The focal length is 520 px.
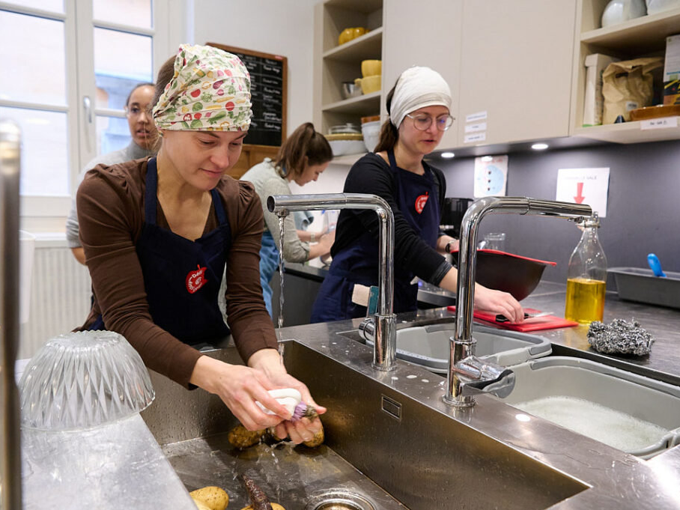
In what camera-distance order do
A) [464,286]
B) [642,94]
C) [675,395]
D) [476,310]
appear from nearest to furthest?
[464,286] → [675,395] → [476,310] → [642,94]

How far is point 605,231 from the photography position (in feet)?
6.53

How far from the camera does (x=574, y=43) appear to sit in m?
1.69

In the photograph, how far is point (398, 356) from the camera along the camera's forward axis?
1017mm

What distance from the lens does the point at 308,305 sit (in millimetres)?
2514

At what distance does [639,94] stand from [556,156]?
1.51 ft

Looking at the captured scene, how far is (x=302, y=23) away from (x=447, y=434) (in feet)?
9.67

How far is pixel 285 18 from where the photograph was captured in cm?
307

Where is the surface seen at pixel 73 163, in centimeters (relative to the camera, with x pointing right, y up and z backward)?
(-142, 49, -278)

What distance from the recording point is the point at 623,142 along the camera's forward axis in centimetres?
188

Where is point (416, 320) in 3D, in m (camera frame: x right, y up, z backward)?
(0.18, -0.16, -1.27)

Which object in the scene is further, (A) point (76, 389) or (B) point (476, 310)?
(B) point (476, 310)

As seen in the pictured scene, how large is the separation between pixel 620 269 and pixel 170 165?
5.12ft

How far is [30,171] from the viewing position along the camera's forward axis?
108 inches

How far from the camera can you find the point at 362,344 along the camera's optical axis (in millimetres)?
1072

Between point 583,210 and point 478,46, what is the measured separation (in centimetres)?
139

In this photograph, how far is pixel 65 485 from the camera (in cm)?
51

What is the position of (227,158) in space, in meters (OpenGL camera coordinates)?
(-0.20, 0.18, -0.95)

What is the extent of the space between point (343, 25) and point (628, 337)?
104 inches

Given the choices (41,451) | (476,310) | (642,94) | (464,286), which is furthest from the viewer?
(642,94)

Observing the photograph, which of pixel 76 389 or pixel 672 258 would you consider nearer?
pixel 76 389

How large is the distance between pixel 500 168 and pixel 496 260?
1.16 meters

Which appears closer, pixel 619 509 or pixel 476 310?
pixel 619 509
